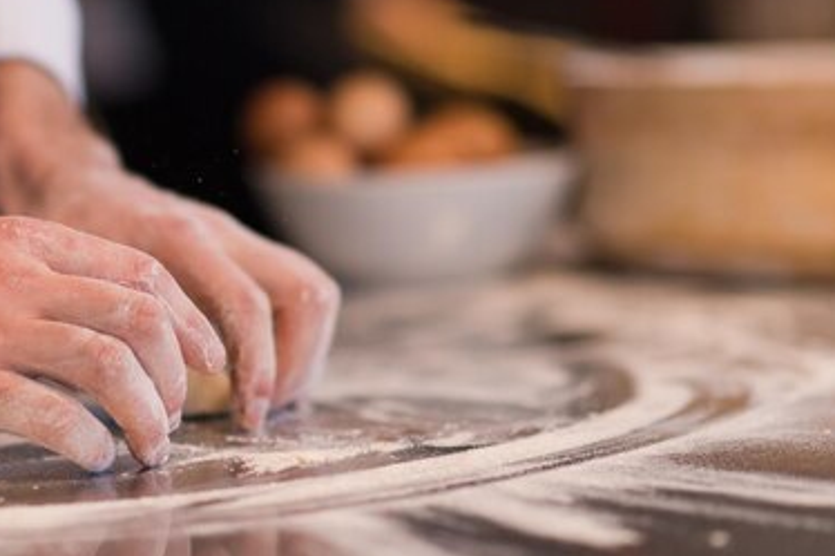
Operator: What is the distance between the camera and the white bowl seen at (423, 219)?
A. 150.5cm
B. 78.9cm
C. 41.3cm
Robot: A. 150.5cm
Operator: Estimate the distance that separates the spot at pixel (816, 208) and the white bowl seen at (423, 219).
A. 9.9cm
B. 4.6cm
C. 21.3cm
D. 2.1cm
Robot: C. 21.3cm
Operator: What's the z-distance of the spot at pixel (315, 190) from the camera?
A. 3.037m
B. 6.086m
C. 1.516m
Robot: C. 1.516m
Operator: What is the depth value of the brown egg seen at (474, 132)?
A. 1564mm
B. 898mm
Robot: A. 1564mm
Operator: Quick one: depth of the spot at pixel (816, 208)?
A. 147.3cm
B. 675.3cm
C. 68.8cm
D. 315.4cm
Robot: A. 147.3cm
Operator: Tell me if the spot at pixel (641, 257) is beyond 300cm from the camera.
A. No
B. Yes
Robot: A. No
